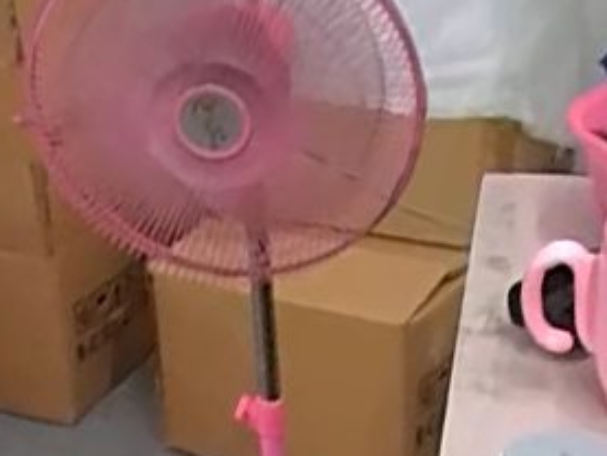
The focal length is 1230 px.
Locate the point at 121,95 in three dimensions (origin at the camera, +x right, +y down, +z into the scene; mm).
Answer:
(-159, -115, 1083)

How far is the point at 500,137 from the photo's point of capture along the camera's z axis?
1.522m

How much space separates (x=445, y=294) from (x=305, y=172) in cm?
46.2

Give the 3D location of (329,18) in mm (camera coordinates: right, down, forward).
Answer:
(21, -174, 1052)

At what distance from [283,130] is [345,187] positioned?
0.248 ft

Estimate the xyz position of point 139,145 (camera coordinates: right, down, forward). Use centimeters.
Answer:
(-14.5, -7.2, 109.5)

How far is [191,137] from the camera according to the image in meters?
1.030

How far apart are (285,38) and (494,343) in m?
0.496

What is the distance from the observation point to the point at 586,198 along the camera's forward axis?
2.599 ft

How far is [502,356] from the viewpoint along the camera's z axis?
0.635 metres

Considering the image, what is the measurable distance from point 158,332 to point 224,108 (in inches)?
34.18

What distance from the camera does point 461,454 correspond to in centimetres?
54.9

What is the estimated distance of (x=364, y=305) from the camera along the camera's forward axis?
5.107ft

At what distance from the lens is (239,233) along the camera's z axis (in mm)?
1098

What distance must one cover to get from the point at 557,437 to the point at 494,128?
1.048 metres

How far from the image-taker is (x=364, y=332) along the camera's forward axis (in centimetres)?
157.5

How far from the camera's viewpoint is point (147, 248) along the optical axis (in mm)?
1119
